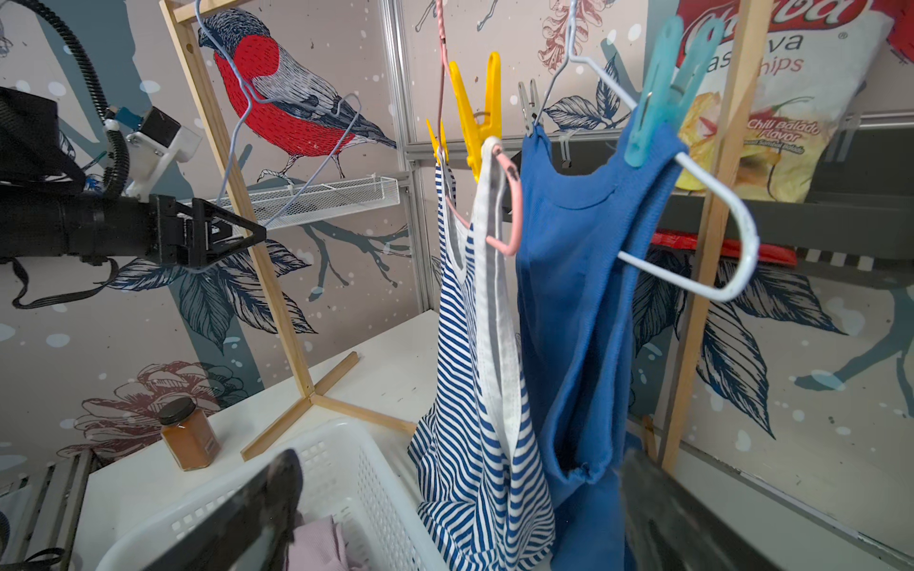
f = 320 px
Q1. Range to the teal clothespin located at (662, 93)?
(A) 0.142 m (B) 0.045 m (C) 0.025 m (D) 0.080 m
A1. A

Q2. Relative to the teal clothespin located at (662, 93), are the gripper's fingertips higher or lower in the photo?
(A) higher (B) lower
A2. B

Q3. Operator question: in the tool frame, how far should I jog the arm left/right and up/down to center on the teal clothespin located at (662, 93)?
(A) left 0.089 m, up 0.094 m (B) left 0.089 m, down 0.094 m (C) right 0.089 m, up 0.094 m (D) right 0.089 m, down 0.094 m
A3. C

